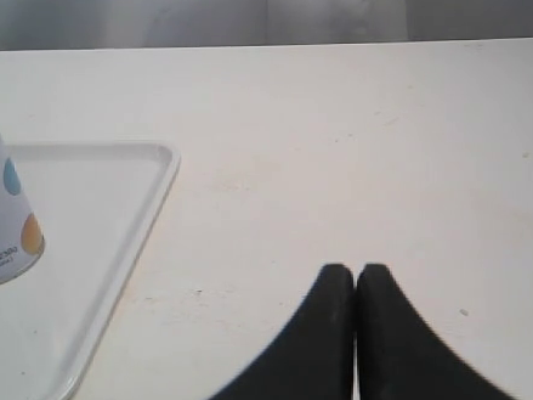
(1) I need to know whether the glossy rimmed tray at (94, 272) is less than 0.2 m from the hand's fingertips. Return a boolean.
Solution: false
